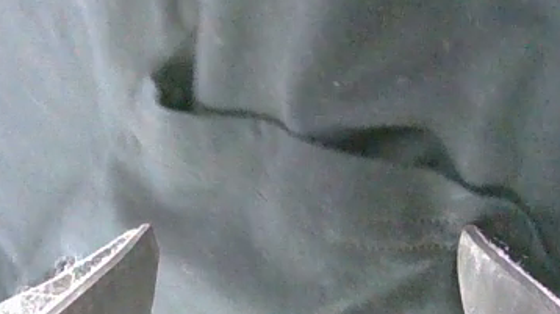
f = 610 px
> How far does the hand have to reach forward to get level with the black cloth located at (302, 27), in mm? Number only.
26
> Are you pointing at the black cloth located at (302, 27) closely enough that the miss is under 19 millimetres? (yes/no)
no
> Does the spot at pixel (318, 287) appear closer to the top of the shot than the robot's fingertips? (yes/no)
no
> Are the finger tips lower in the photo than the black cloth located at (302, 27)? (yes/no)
yes
